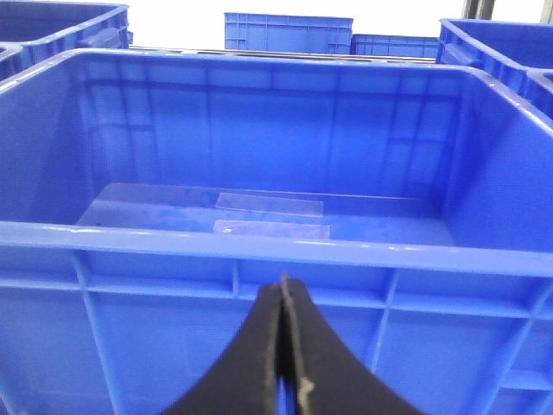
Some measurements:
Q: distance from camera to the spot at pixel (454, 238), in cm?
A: 44.9 centimeters
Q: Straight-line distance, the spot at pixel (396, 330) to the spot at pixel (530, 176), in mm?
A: 194 millimeters
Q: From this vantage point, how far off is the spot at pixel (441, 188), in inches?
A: 19.3 inches
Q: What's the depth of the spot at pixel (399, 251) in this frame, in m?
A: 0.181 meters
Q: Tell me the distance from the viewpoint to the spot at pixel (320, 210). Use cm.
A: 49.3 centimeters
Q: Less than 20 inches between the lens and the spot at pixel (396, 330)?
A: yes
